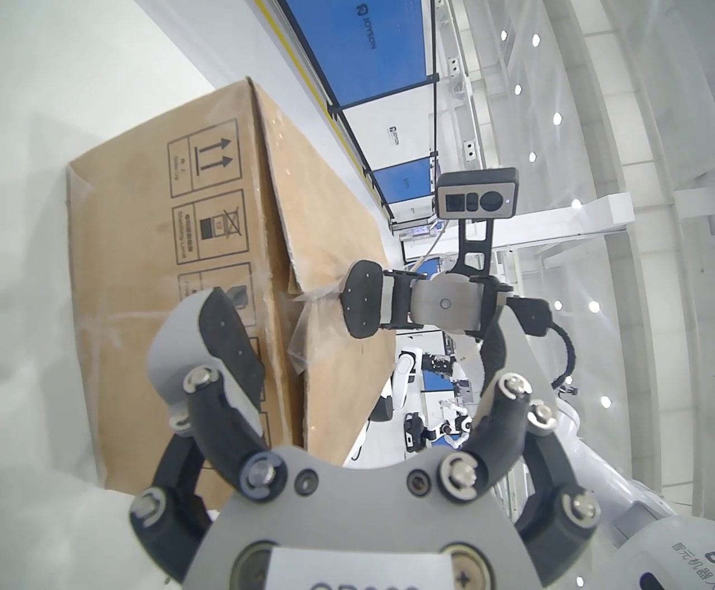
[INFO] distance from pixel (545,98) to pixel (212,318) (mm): 7003
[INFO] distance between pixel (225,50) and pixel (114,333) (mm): 1800
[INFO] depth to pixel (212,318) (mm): 93
